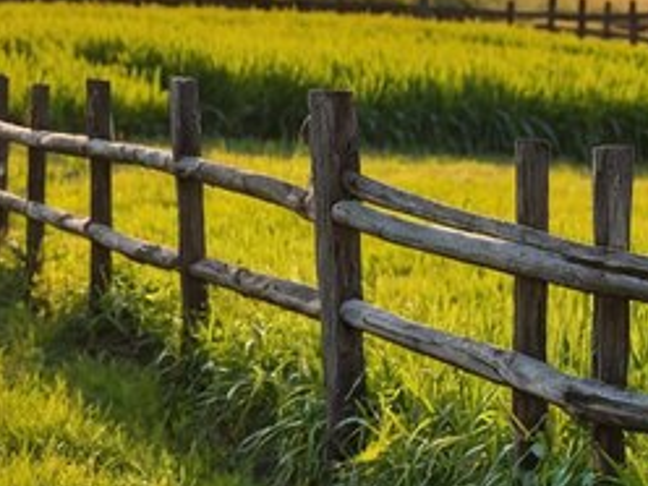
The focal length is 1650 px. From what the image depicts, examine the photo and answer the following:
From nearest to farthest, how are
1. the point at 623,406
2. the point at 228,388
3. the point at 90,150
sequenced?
the point at 623,406 < the point at 228,388 < the point at 90,150

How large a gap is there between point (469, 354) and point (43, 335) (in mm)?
3946

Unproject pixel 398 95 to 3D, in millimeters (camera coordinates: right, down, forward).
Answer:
(1032, -2046, 22835)

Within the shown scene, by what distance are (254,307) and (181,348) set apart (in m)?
0.50

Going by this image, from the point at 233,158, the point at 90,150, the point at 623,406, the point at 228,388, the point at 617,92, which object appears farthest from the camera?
the point at 617,92

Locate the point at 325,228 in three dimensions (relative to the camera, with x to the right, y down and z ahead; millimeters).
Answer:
(7, -63, 7203)

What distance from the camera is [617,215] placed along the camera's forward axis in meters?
5.89

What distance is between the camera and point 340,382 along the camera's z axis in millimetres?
7212

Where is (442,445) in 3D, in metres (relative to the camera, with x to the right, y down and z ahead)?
(0.48, 0.82, 6.65)

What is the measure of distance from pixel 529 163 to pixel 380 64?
17585 mm

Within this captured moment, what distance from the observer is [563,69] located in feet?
79.7

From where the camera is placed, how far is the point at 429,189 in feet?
51.3

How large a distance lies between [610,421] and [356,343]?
178cm

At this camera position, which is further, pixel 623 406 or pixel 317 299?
pixel 317 299

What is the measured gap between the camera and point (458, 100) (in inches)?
900

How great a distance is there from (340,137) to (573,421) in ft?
5.58

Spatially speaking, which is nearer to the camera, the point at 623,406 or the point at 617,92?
the point at 623,406

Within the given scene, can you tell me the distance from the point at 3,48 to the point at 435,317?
58.0 feet

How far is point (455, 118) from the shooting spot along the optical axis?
2267 centimetres

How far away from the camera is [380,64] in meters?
23.7

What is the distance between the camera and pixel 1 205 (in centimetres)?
1216

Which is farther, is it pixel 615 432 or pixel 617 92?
pixel 617 92

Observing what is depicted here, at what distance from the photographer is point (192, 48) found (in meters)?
24.4
